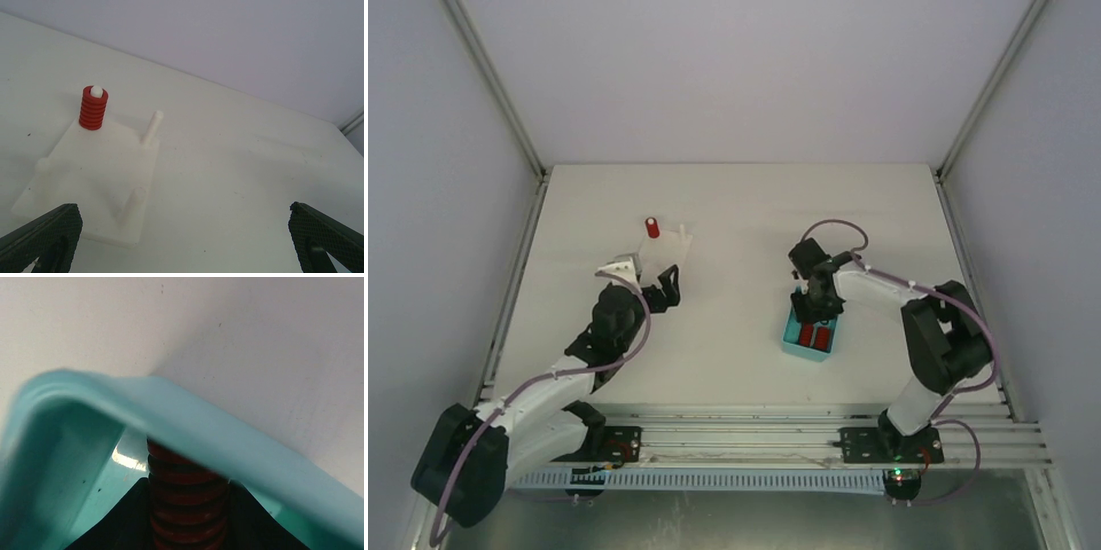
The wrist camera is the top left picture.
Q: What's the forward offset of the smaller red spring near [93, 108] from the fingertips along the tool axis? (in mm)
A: 189 millimetres in the pointing direction.
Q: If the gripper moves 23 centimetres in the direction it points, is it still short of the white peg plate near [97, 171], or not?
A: no
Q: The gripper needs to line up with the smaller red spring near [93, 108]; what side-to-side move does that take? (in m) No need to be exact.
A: Best guess: 0.11 metres to the left.
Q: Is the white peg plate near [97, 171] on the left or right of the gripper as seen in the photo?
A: The answer is left.
